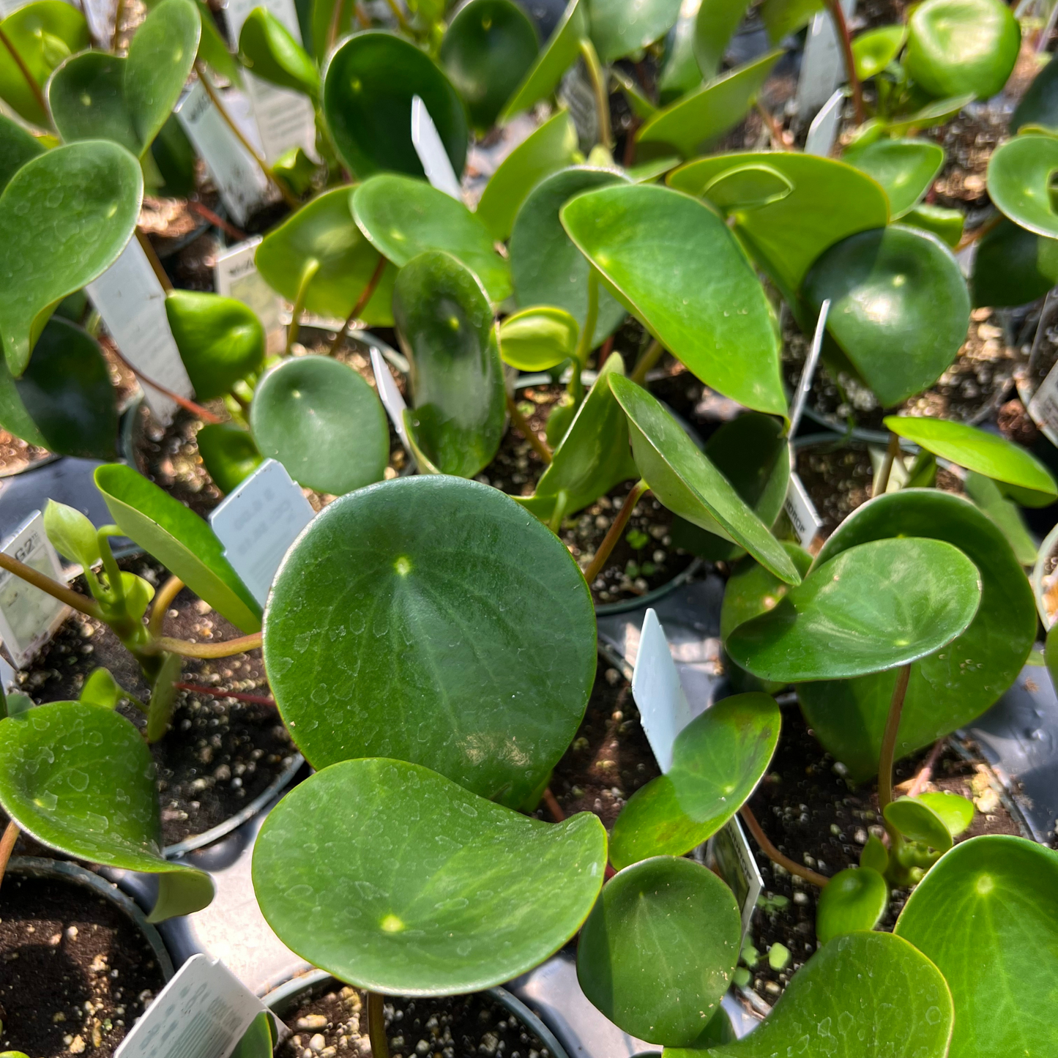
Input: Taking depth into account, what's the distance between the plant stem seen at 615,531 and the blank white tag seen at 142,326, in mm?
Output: Roughly 169 mm in a straight line.
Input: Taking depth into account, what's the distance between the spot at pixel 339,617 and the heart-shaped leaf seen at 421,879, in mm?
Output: Roughly 61 mm in a straight line.
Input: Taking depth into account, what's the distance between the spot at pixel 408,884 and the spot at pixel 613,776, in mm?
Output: Roughly 129 mm in a straight line.
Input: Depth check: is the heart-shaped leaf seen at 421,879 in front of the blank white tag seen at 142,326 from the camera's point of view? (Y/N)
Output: Y
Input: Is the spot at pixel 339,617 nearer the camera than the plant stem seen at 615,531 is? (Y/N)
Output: Y
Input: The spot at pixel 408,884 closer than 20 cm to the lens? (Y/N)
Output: N
